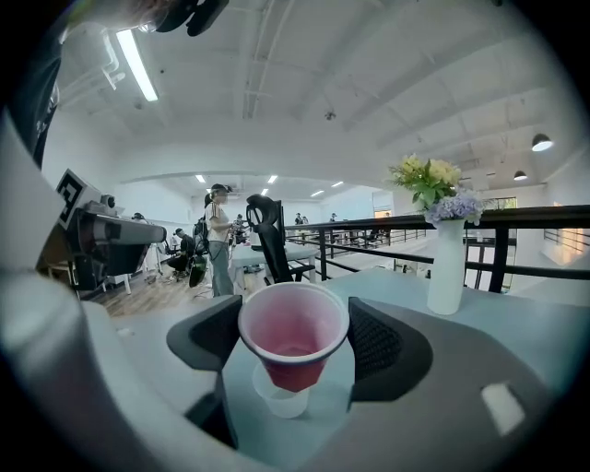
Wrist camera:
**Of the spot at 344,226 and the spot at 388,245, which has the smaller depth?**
The spot at 344,226 is in front.

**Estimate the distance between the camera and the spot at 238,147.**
Roughly 8.1 ft from the viewpoint.

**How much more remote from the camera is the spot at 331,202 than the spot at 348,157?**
My estimate is 6.1 ft.

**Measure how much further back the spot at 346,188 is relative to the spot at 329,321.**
Something like 16.4 ft.

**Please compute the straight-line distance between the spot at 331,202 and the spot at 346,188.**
Straight line: 2.6 ft.

